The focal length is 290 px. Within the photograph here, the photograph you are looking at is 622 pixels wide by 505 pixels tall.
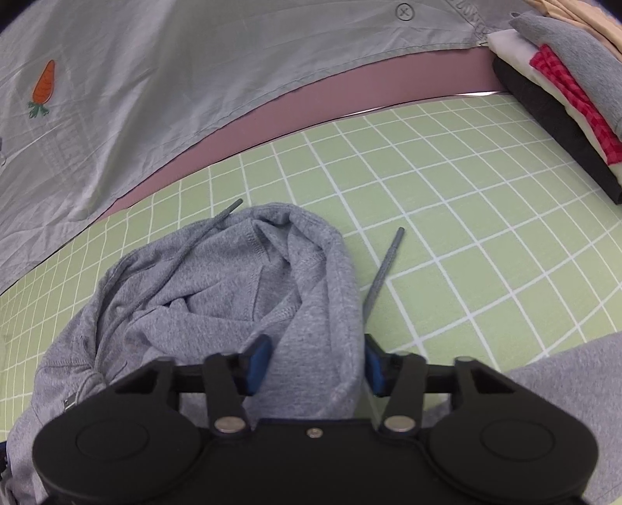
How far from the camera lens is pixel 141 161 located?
287mm

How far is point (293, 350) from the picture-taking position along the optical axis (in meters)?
0.13

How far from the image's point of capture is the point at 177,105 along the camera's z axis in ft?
0.87

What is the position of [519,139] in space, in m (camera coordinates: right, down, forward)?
(0.237, -0.153, 0.254)

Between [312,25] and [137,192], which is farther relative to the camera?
[137,192]

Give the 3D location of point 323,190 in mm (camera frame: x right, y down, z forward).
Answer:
(5, -70, 248)

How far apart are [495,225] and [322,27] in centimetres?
28.2

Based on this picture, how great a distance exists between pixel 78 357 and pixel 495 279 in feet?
1.04

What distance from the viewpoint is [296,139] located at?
305 mm

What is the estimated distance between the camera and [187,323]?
155mm

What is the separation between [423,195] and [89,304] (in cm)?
30.4

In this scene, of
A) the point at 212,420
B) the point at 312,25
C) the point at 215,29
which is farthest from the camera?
the point at 312,25

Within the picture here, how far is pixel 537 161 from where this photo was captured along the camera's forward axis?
0.23 m

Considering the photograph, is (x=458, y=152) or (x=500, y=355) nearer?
(x=500, y=355)

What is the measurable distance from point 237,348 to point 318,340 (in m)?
0.05

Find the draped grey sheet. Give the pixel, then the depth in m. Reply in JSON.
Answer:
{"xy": [163, 78], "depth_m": 0.230}

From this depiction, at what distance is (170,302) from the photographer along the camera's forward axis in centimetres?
19.8

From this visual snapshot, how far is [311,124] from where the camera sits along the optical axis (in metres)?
0.32
